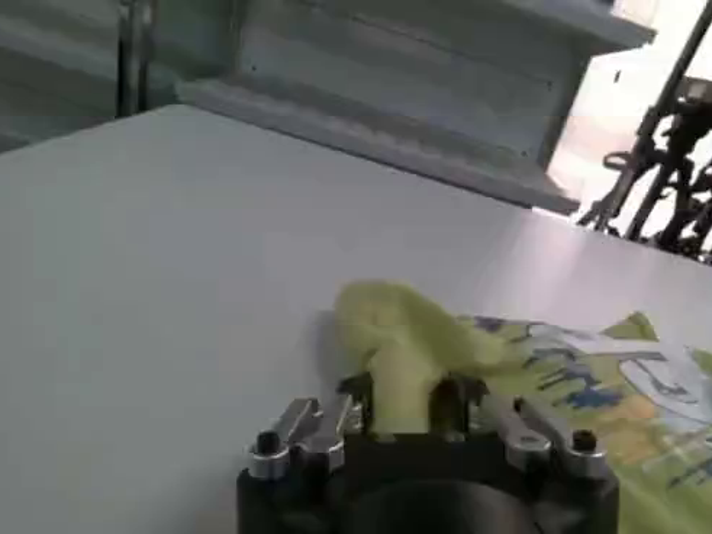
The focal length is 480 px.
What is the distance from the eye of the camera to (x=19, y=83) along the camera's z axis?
132.9cm

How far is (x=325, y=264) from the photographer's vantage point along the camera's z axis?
0.329 meters

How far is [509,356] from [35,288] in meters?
0.232

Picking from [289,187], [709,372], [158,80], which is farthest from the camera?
[158,80]

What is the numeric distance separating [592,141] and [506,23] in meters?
0.428

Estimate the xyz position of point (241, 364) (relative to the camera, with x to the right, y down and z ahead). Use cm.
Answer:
(-5.2, 4.5, 22.1)

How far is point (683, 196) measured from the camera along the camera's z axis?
3.451 ft

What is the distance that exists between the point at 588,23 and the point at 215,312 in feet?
3.143

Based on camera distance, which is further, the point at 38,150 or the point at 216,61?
the point at 216,61

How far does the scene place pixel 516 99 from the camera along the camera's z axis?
4.203 ft

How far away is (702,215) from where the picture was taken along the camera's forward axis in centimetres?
115.1

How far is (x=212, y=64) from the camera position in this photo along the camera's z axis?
46.43 inches

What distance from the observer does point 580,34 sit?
0.970 meters

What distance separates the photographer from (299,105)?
1.123m

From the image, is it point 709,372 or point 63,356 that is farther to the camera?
point 709,372

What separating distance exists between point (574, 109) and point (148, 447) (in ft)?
4.677

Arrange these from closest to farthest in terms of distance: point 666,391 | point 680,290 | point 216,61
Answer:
point 666,391, point 680,290, point 216,61

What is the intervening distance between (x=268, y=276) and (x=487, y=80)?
1167 mm

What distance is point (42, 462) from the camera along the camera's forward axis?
157mm

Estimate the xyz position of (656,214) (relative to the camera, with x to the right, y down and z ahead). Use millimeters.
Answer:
(773, -136, 1187)

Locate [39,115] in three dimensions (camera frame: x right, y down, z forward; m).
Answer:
(-0.868, -0.416, 1.364)

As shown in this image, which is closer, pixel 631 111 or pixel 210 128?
pixel 210 128

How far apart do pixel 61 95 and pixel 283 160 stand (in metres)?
1.135
